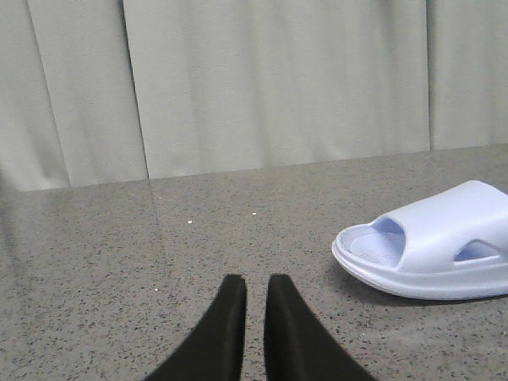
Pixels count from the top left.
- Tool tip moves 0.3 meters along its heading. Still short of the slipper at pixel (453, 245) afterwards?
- No
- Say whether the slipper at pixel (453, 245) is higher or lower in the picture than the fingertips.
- In the picture, the slipper at pixel (453, 245) appears higher than the fingertips.
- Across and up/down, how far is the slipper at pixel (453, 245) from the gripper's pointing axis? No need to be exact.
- Go 0.13 meters right and 0.06 meters down.
